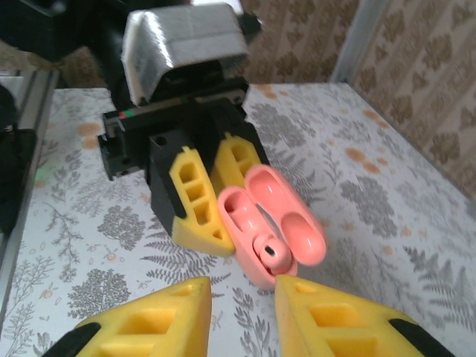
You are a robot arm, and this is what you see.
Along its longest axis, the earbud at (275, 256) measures 2.3 cm.
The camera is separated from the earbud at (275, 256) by 14.4 cm.
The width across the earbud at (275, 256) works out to 1.5 cm.
